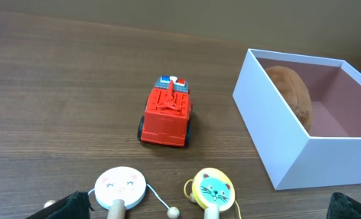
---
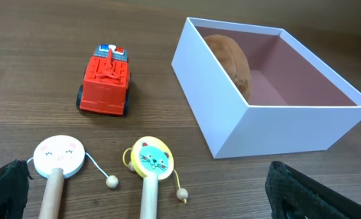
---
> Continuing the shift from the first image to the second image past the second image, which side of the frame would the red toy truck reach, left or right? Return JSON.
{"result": "left"}
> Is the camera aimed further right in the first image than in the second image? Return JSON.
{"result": "no"}
